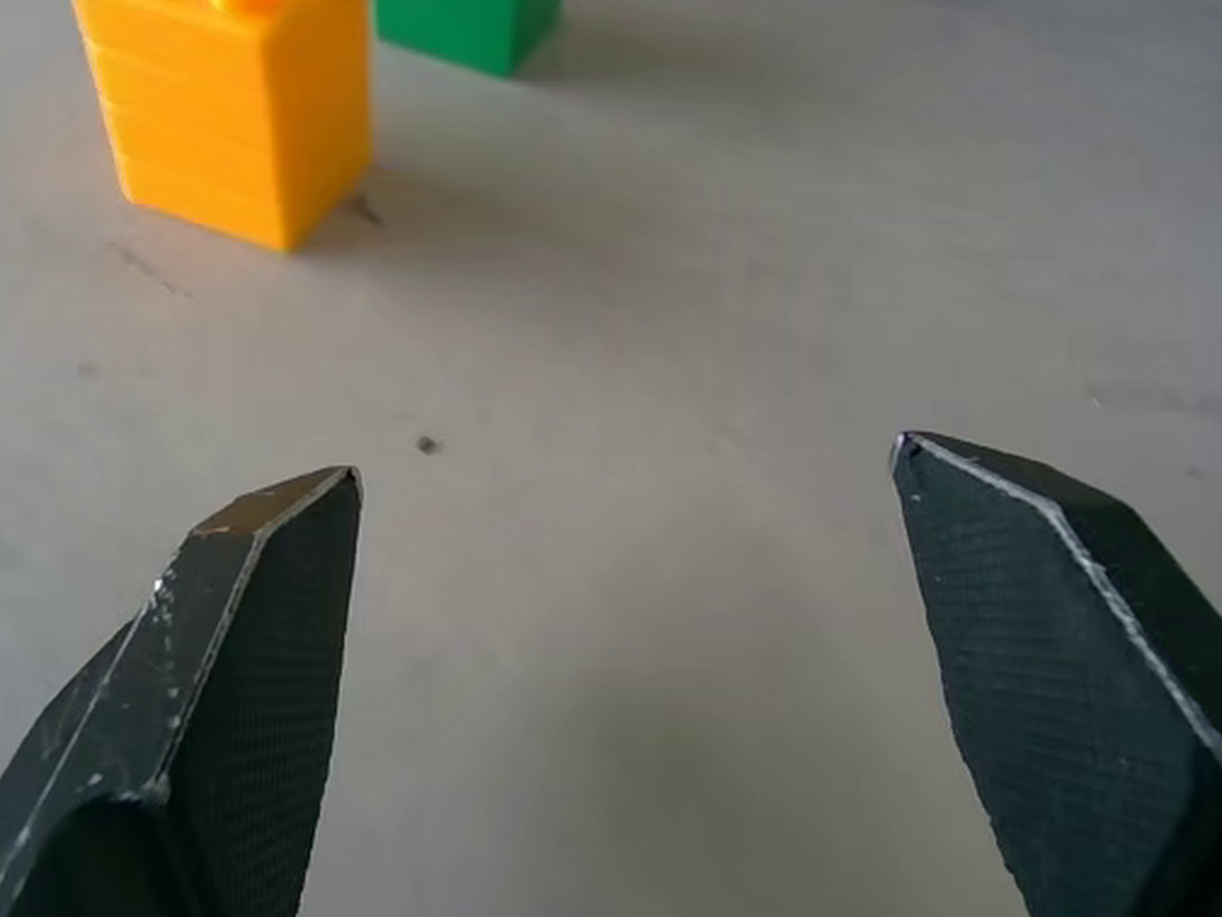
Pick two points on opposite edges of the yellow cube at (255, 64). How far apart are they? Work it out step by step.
True size ≈ 4.5 cm
Edges: (90, 68), (366, 62)
Size in the image = sqrt((366 - 90)^2 + (68 - 62)^2) = 276 px
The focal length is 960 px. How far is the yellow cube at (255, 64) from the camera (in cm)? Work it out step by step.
Depth = focal length * true size / size in the image = 960 * 4.5 / 276 = 15.7 cm
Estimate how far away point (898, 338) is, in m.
0.167
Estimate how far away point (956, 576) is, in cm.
8.9
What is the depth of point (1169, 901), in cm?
6.1
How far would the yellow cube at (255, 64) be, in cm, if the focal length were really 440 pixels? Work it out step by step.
Depth = focal length * true size / size in the image = 440 * 4.5 / 276 = 7.2 cm
